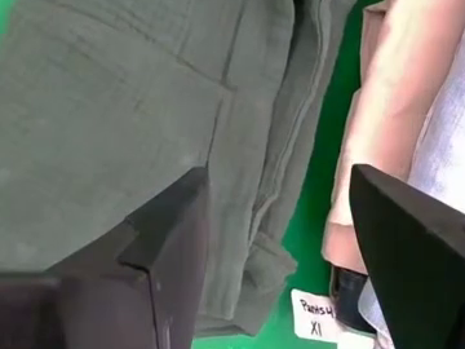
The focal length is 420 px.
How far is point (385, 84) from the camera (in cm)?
28.9
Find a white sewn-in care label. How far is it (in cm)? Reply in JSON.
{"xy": [313, 310], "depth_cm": 32.6}
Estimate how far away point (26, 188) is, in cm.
23.3
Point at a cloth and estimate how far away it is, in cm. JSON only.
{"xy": [413, 23], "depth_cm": 28.8}
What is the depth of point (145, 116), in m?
0.26
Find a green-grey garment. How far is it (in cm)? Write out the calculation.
Position in the image: (155, 75)
Edges: (2, 39), (315, 125)
Size in pixels = √((315 - 2)² + (125 - 39)²) = 325 px
Real size ≈ 19.9 cm
Distance = focal length · real size / size in pixels = 420 · 19.9 / 325 = 25.7 cm
